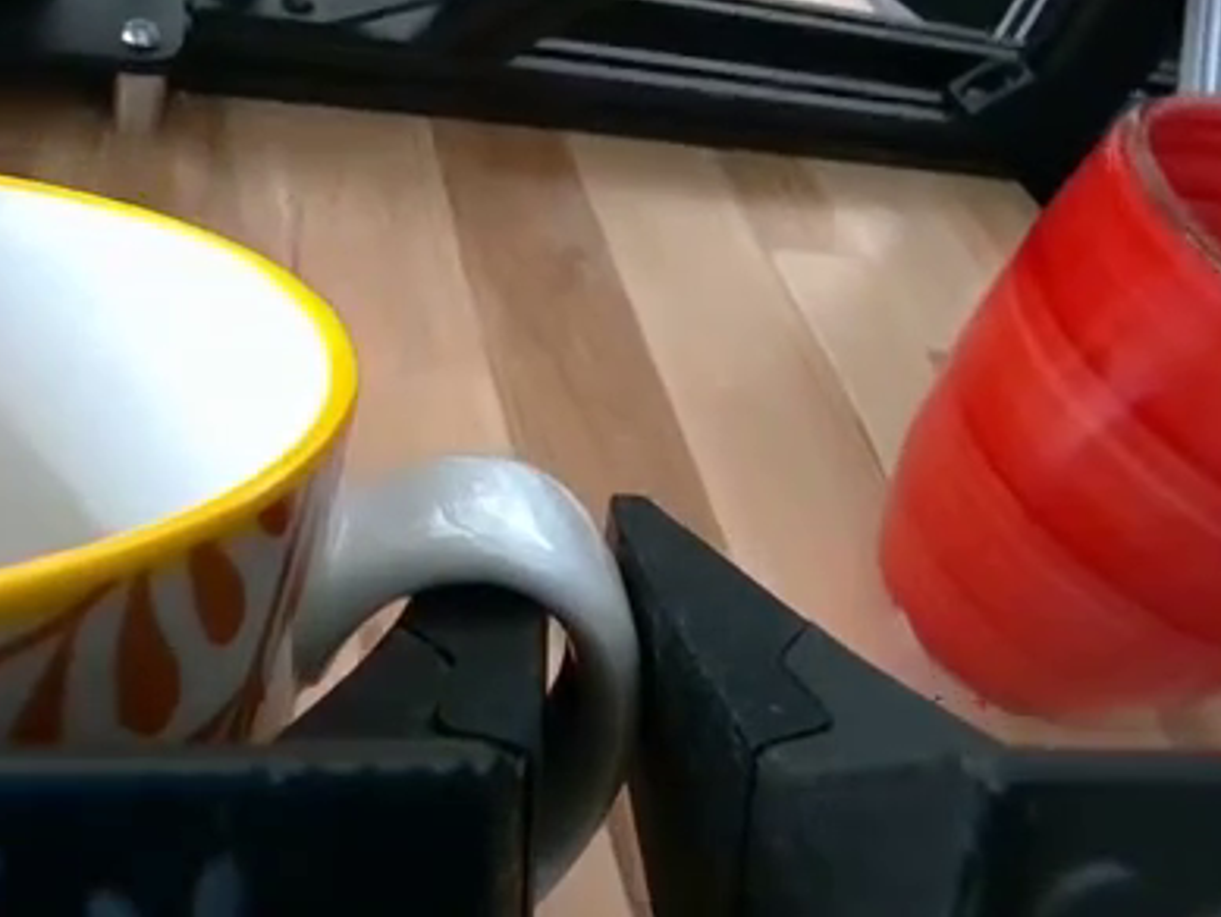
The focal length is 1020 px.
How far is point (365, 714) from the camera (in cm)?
6.3
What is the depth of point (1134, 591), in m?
0.17
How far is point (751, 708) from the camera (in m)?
0.06
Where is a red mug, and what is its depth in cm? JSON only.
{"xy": [1191, 497], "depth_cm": 15.2}
